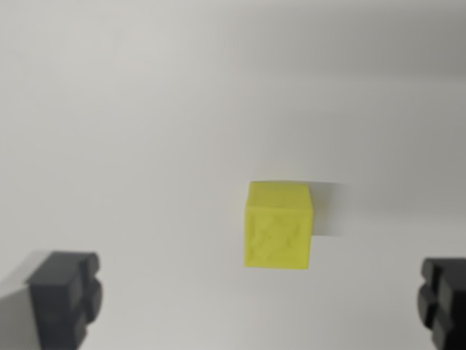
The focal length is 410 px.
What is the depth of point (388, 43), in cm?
33.3
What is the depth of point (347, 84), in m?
0.344
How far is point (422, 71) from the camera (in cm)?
33.9
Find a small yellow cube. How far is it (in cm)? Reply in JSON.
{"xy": [279, 208], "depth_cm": 32.7}
